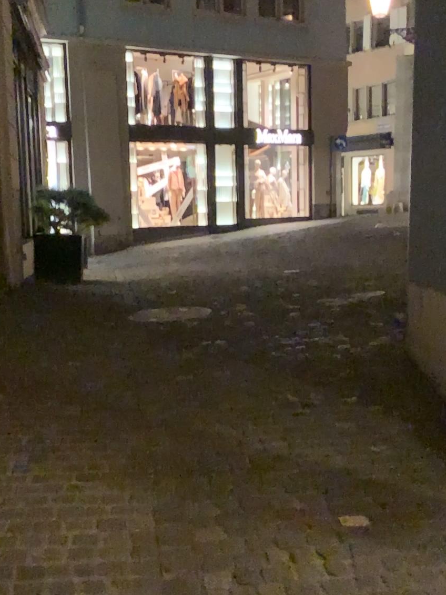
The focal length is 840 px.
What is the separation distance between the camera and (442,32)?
4361 millimetres

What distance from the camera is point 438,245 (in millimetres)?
4546

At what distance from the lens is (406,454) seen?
144 inches

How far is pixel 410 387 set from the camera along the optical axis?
4.52 metres

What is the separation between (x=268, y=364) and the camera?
4998 millimetres

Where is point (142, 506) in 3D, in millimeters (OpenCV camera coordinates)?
(-311, 804, 3226)

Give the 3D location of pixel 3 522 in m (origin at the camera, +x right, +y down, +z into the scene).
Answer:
(-0.80, 0.82, 3.06)

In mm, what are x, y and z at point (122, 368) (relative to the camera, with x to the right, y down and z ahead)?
(-597, 421, 4976)

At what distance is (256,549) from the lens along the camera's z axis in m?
2.90

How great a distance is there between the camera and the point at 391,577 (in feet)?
8.81

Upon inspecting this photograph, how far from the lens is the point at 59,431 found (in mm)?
3969

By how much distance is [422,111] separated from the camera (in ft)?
15.0
